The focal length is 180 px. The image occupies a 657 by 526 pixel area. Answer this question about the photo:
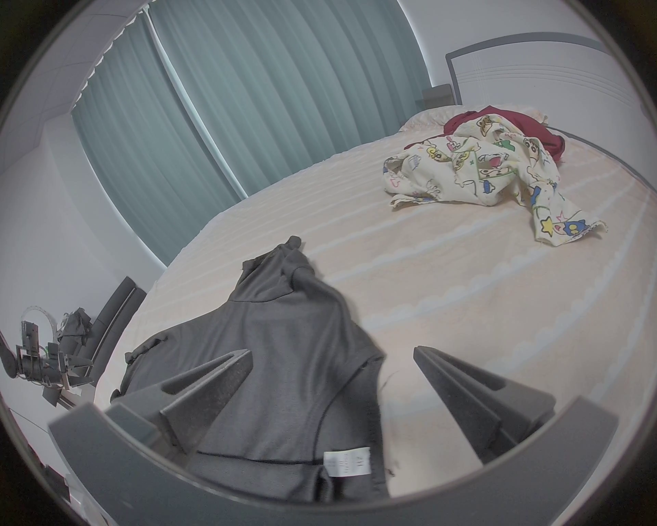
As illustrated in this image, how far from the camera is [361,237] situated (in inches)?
10.65

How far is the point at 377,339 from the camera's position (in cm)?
15.0

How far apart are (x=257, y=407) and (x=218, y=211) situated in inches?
70.05

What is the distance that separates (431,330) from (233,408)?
0.210 meters

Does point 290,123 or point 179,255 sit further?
point 290,123

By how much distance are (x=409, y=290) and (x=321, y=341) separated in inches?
4.03

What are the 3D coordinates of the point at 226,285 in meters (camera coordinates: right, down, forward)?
(-0.210, 0.045, 0.336)

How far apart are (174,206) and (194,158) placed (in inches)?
22.30

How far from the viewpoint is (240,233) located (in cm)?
56.4

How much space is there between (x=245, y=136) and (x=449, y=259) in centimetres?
155.6

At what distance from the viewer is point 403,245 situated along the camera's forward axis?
0.721 feet

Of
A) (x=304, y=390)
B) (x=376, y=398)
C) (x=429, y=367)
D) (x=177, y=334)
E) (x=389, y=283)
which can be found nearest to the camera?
(x=429, y=367)

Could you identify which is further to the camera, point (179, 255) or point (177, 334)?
point (179, 255)

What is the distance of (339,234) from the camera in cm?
30.0

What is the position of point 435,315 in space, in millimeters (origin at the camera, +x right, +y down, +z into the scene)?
(97, 47, 143)

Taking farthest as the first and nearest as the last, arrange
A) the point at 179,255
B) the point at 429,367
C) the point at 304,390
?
the point at 179,255 → the point at 304,390 → the point at 429,367

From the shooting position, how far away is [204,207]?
1.436 meters

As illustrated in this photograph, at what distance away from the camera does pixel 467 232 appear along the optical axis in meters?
0.189

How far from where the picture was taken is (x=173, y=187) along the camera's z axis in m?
1.252

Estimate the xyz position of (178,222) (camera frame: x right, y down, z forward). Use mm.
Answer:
(-1574, -427, 1491)

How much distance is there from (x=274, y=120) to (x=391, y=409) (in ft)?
5.169

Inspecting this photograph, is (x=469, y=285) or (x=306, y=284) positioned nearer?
(x=469, y=285)

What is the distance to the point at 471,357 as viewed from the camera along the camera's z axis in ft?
0.343
